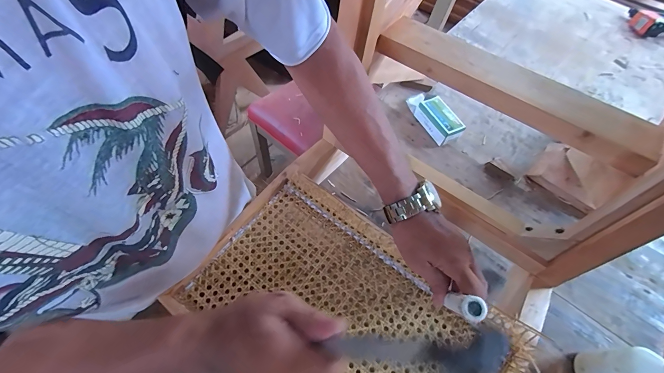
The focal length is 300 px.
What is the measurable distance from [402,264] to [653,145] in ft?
1.214

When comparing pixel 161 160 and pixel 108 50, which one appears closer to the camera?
pixel 108 50

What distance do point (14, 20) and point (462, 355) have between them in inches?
21.40

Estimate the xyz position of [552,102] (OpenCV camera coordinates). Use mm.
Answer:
(320, -122, 433)

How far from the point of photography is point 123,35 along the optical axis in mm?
175

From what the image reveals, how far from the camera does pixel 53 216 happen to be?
0.198 m

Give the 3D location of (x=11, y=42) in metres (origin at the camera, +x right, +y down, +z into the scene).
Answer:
(-0.148, -0.067, 0.139)

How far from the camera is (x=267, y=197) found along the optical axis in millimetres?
549

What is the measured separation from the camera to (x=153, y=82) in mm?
208

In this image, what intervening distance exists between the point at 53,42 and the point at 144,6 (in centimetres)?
5.3

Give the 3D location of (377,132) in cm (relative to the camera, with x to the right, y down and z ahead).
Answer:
(5.4, -6.4, 35.5)

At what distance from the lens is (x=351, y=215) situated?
50.7 centimetres

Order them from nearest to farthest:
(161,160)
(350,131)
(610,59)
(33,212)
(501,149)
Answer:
1. (33,212)
2. (161,160)
3. (350,131)
4. (501,149)
5. (610,59)

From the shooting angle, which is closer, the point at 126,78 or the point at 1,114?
the point at 1,114

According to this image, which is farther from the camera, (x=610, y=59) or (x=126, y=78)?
(x=610, y=59)

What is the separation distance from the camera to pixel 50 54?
15.2 centimetres

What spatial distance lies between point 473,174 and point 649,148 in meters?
0.382

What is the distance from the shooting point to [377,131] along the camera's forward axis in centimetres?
35.6

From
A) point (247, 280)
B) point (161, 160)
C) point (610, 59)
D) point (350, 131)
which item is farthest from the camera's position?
point (610, 59)

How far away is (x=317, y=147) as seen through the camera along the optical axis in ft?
2.022

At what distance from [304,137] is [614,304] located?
93.1 cm

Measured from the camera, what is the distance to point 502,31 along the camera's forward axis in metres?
1.129

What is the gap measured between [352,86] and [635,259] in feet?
2.520
